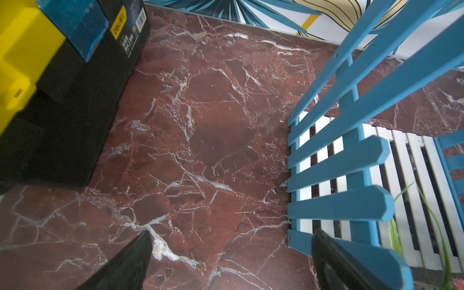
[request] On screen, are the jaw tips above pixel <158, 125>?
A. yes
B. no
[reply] B. no
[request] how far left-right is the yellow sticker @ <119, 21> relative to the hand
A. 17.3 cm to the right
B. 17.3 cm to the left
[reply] B. 17.3 cm to the left
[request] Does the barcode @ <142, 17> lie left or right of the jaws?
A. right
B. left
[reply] B. left
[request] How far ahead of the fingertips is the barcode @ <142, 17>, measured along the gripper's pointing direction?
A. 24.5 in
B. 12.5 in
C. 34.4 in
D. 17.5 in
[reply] B. 12.5 in
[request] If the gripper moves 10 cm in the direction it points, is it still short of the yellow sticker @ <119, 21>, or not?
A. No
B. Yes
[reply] B. Yes
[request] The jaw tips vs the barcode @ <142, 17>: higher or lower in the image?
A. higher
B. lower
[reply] B. lower
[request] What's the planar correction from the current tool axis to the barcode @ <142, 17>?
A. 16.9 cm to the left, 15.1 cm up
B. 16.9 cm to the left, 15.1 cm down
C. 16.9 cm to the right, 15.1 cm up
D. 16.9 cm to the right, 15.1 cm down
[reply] A. 16.9 cm to the left, 15.1 cm up
